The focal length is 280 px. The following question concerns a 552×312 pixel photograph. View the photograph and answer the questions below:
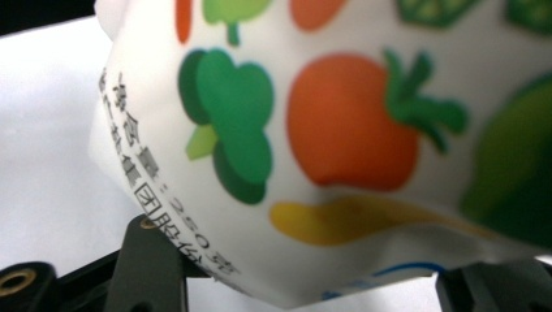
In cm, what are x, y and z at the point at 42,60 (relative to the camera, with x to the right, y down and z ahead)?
(-19.3, -7.9, 23.2)

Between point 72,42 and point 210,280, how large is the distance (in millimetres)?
257

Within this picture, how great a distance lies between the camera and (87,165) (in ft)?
0.516

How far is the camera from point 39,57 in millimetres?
234

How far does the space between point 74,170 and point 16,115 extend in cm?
7.8

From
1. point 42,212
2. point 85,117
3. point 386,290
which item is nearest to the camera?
point 386,290

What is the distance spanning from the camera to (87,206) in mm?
140

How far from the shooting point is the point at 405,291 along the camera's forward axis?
0.368 ft

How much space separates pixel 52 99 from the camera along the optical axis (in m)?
0.198

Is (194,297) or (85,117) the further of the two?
(85,117)

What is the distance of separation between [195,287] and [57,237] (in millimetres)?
72

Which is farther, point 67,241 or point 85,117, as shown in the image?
point 85,117

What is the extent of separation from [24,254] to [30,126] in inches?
3.71

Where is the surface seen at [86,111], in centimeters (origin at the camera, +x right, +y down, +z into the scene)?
(-12.7, -3.0, 18.9)

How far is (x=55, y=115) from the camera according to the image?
0.612ft

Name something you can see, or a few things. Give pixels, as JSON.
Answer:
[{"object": "bag", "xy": [339, 142]}]

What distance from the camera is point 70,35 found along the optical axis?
0.852ft

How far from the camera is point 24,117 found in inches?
7.29
